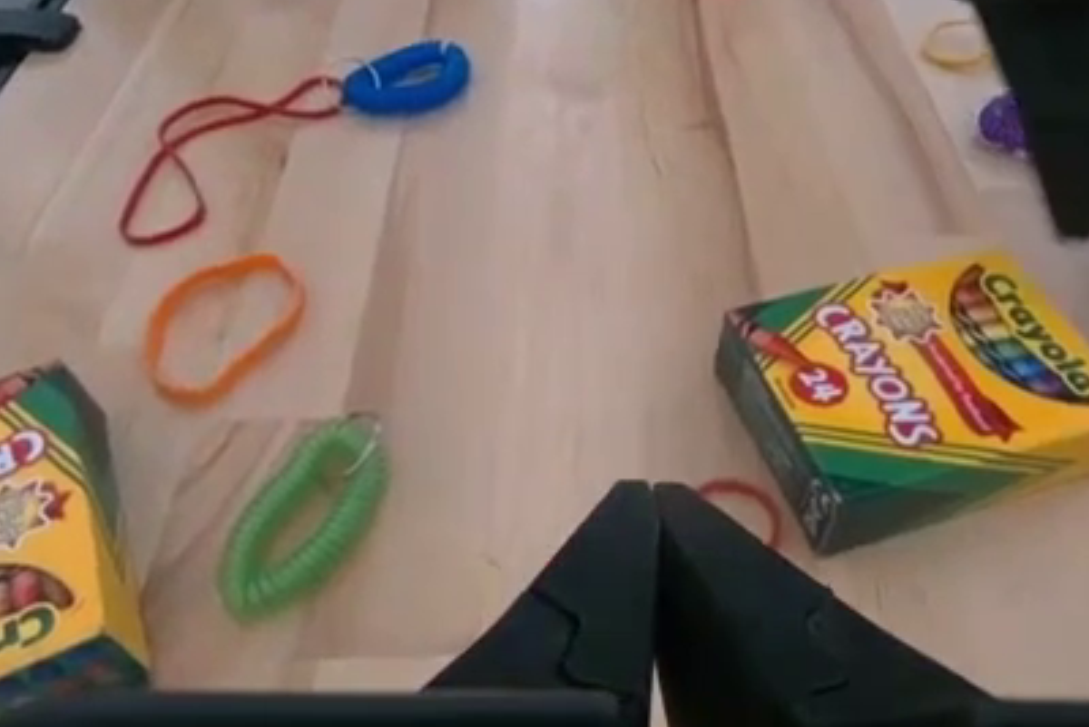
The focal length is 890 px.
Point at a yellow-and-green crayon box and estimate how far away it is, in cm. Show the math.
Pixel: (935, 388)
Opposite edges: (754, 441), (1078, 335)
Span in the image = √((1078 - 754)² + (441 - 335)²) = 341 px
Actual span ≈ 9.9 cm
Depth = focal length · actual span / span in the image = 890 · 9.9 / 341 = 25.8 cm
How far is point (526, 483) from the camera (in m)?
0.26
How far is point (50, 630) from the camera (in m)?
0.21
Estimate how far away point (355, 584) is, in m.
0.24
